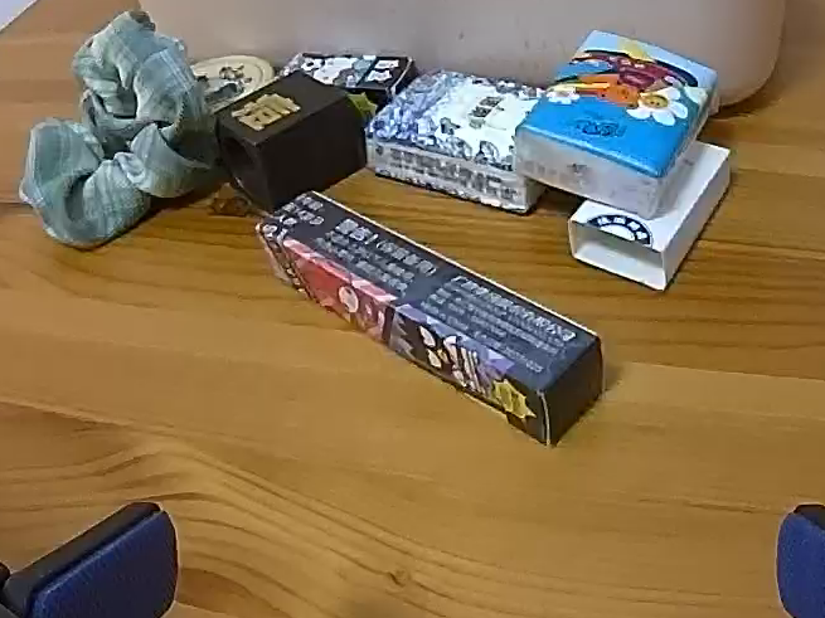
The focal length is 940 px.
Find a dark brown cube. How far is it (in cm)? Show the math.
Position in the image: (290, 137)
Opposite edges: (224, 171), (355, 105)
Apparent span = √((355 - 224)² + (171 - 105)²) = 147 px
Physical span ≈ 5.3 cm
Distance = focal length × physical span / apparent span = 940 × 5.3 / 147 = 33.9 cm
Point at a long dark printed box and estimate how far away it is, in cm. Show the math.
Position in the image: (435, 314)
Opposite edges: (401, 355), (458, 265)
Apparent span = √((458 - 401)² + (355 - 265)²) = 107 px
Physical span ≈ 3.0 cm
Distance = focal length × physical span / apparent span = 940 × 3.0 / 107 = 26.4 cm
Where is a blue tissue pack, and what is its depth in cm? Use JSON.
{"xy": [617, 118], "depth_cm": 28.6}
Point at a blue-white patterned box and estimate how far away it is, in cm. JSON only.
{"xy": [466, 137], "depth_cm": 31.6}
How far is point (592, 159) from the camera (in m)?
0.281
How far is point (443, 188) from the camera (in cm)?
32.9
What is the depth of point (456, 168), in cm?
32.0
